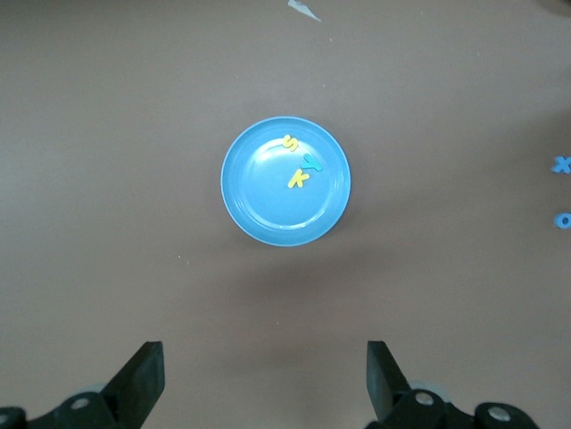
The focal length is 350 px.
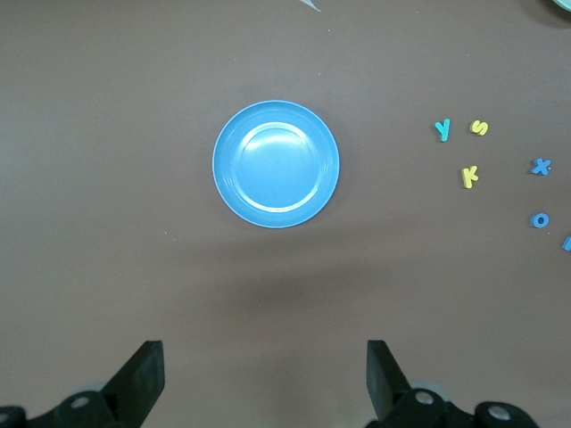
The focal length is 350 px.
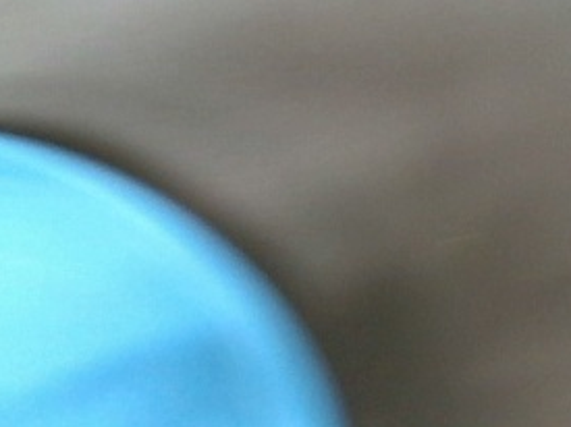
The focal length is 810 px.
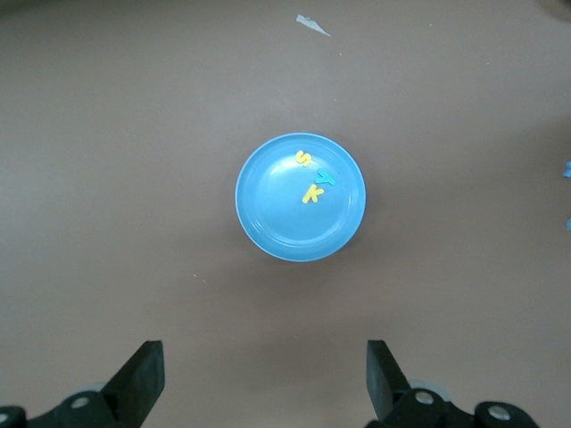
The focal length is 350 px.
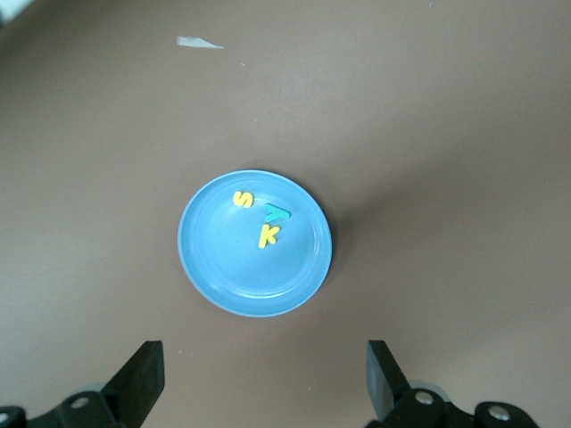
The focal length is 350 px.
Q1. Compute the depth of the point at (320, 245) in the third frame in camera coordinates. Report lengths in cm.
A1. 20.9 centimetres

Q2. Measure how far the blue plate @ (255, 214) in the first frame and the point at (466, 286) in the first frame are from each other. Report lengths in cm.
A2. 36.8 centimetres

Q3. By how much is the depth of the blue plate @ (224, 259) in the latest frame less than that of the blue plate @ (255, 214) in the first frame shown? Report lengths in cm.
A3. 8.6 centimetres

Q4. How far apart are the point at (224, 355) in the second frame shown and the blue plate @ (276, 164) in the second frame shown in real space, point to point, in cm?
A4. 34.9 centimetres

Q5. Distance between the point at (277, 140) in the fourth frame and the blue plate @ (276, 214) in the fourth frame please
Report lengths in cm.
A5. 11.5 centimetres

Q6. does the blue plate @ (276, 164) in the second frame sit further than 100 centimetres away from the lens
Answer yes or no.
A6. no

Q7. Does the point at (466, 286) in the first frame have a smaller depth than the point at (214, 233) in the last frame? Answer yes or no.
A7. no

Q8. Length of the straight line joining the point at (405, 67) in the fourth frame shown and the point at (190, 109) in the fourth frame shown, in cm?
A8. 32.7 centimetres

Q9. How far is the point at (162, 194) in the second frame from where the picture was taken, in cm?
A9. 56.7 centimetres

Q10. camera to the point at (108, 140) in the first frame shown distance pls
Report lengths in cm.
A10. 54.3 centimetres

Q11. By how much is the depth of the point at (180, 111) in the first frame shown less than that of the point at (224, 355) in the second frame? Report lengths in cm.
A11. 8.2 centimetres

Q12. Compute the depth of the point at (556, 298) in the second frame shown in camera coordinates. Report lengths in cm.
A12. 59.4 centimetres

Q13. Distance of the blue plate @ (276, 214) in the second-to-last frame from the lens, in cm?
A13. 54.5 centimetres

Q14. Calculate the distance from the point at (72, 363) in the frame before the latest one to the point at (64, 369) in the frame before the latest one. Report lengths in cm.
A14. 2.0 centimetres

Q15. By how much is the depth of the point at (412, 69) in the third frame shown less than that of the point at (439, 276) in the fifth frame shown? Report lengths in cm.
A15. 25.4 centimetres

